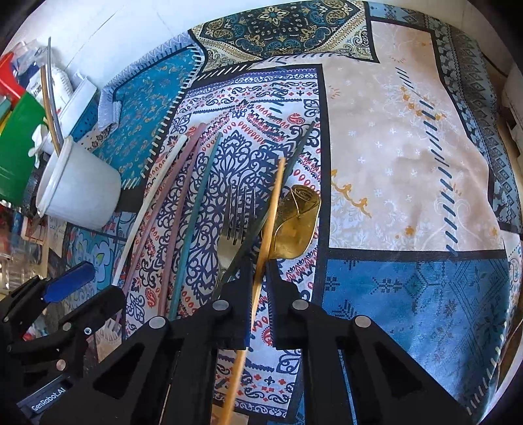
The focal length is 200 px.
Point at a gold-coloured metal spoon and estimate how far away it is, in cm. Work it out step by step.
Position in the image: (296, 222)
Opposite edges: (287, 259), (303, 185)
Size in the image = √((303 − 287)² + (259 − 185)²) = 76 px
True size ≈ 4.7 cm
Distance from the camera = focal length × true size / size in the image = 200 × 4.7 / 76 = 12.4 cm
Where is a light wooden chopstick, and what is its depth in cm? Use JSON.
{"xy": [272, 215], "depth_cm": 12.5}
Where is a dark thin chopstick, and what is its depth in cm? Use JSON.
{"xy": [294, 153], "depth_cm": 14.2}
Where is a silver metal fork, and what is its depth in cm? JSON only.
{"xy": [233, 222], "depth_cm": 14.5}
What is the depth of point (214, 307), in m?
0.075
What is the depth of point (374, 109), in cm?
13.5
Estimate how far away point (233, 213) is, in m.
0.147
